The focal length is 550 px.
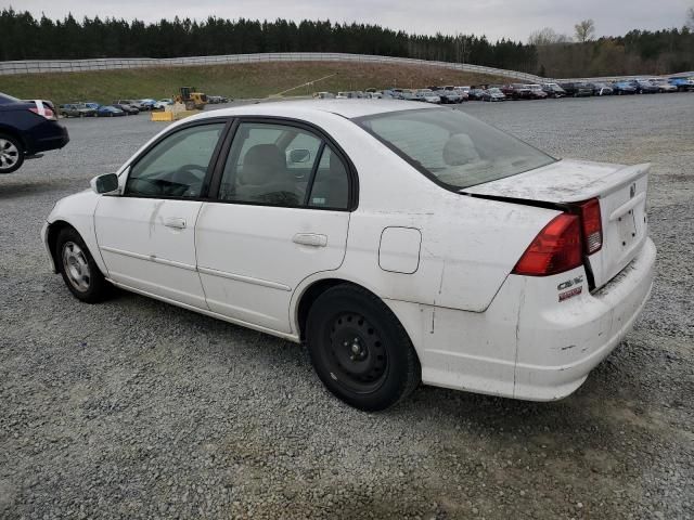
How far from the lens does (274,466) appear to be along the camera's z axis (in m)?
2.62

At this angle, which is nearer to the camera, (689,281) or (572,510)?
(572,510)

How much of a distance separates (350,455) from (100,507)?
3.73 ft

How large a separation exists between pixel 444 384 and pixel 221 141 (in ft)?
6.70

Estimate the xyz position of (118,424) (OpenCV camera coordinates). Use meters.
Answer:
(-1.24, 0.89, 3.00)

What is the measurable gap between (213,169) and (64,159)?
13.8 meters

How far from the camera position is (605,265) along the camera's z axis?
254cm

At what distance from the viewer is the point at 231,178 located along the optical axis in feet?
11.2

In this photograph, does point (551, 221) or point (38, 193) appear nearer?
point (551, 221)

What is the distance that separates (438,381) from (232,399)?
1.27 meters

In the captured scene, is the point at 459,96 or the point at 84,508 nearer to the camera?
the point at 84,508

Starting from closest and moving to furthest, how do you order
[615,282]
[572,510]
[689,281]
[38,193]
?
1. [572,510]
2. [615,282]
3. [689,281]
4. [38,193]

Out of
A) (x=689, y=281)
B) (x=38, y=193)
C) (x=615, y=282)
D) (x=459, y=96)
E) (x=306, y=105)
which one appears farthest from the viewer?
(x=459, y=96)

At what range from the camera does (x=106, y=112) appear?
4631 cm

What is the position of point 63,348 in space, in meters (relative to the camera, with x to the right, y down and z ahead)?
(-2.02, 0.63, 3.93)

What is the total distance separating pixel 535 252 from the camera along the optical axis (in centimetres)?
228

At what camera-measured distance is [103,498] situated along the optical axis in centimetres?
247

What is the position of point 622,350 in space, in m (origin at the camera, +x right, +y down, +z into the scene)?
(1.74, 0.57, 3.49)

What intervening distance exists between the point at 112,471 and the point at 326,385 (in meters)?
1.16

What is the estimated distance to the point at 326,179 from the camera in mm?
2949

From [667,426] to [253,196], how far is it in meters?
2.52

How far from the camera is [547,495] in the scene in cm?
235

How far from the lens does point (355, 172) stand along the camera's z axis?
2826 millimetres
